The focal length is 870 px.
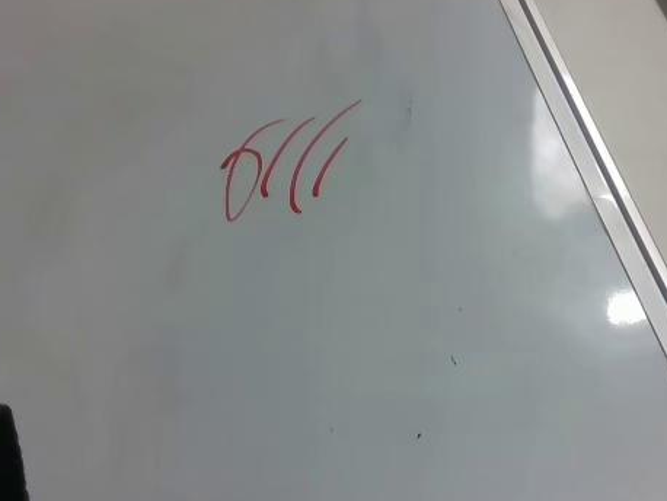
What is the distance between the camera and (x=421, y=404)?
0.38 metres

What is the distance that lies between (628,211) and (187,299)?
221 mm

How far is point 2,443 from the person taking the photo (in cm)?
11.3

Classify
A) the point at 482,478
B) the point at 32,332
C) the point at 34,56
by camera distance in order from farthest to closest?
the point at 34,56, the point at 32,332, the point at 482,478

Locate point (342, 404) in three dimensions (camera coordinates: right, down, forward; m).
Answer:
(0.004, 0.068, 0.386)

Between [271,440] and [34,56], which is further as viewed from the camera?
[34,56]

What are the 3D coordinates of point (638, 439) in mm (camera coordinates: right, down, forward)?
(124, 77, 353)

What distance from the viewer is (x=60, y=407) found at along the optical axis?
41.0 cm

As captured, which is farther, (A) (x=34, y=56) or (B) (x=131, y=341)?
(A) (x=34, y=56)

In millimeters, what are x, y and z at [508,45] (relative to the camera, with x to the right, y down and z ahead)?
(103, -119, 512)

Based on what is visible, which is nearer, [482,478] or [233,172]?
[482,478]

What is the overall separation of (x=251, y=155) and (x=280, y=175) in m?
0.03

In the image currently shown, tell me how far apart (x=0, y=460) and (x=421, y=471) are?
268 mm

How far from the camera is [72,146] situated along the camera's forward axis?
52.1cm

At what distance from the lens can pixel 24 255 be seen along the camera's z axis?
0.47 metres

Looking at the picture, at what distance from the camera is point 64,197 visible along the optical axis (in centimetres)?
49.6

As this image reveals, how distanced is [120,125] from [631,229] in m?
0.30

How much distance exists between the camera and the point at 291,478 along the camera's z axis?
0.37 meters

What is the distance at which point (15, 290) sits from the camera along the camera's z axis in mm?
460

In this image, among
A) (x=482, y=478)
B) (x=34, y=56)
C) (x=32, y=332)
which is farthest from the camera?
(x=34, y=56)

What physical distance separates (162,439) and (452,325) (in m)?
0.14

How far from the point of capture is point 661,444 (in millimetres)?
350

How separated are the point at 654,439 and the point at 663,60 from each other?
0.756 ft
